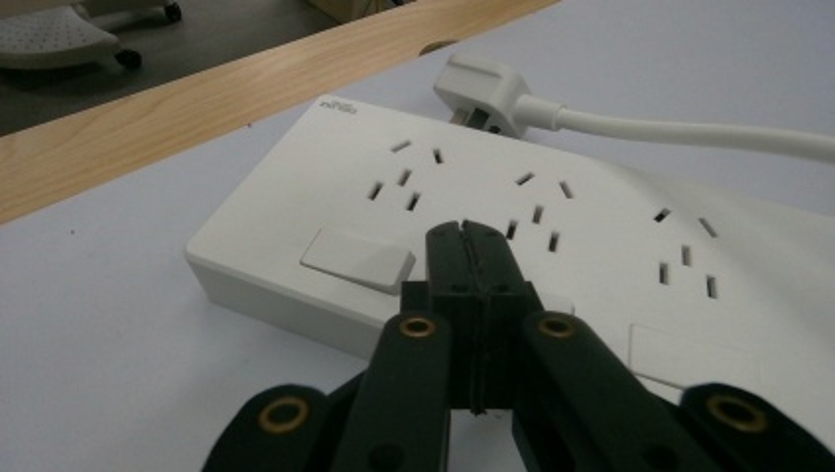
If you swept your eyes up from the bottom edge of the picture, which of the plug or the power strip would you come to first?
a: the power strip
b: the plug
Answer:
a
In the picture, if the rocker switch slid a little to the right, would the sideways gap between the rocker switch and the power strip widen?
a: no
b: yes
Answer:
a
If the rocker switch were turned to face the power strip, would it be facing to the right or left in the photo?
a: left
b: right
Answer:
b
